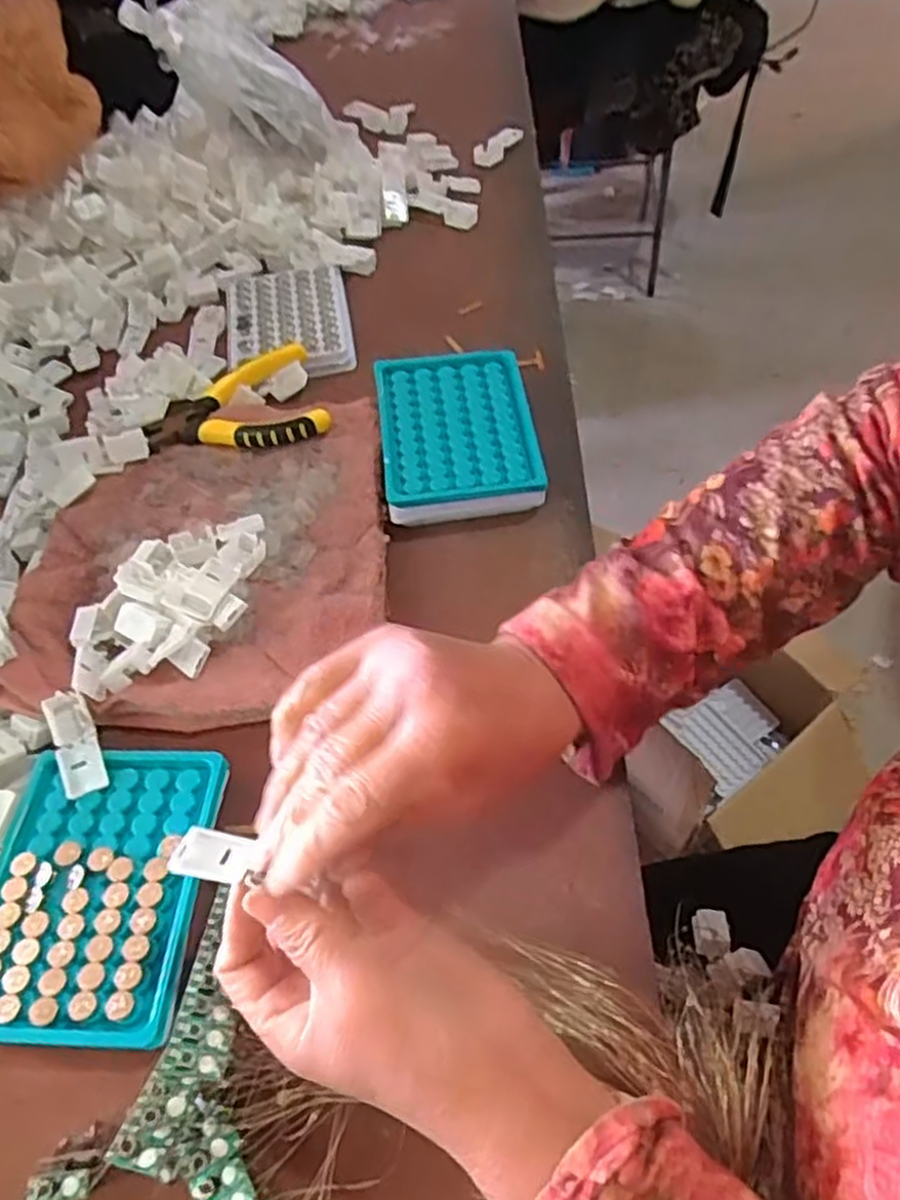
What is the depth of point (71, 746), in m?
0.374
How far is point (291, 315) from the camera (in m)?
0.579
